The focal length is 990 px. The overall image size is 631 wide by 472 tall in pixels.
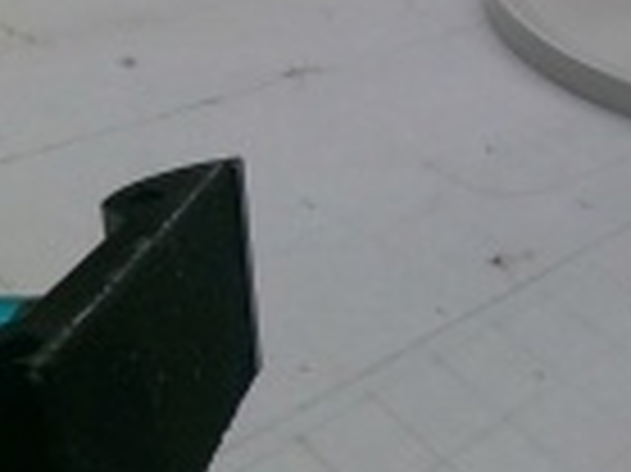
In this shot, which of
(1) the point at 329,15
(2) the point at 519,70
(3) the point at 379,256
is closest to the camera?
(3) the point at 379,256

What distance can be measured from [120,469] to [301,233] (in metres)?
0.199

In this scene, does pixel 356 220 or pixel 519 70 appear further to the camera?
pixel 519 70

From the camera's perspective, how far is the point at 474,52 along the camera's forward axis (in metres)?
0.380

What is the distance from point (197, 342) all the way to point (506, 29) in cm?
31.9

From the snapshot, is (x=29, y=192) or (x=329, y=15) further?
(x=329, y=15)

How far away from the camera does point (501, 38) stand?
39.1cm

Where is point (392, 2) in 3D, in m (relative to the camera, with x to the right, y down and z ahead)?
(0.033, -0.100, 0.417)

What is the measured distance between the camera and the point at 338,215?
0.935ft

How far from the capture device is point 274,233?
0.909 feet

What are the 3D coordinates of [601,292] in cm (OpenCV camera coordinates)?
(7.7, 1.6, 26.0)

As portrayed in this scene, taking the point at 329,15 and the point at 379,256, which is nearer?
the point at 379,256

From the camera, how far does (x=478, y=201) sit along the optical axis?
0.294 metres

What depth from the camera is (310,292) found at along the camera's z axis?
256 mm

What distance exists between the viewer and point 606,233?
28.3cm

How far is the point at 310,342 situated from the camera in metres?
0.240

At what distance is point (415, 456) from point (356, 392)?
0.075 feet

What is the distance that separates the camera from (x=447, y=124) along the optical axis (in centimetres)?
33.2

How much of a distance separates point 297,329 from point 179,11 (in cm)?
19.2

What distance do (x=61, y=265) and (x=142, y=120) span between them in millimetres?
78

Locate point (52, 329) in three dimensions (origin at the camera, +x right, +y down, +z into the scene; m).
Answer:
(-0.018, 0.006, 0.074)

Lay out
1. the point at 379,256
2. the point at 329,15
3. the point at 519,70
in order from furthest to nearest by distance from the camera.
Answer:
the point at 329,15
the point at 519,70
the point at 379,256

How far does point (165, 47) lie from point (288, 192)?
10.3 centimetres
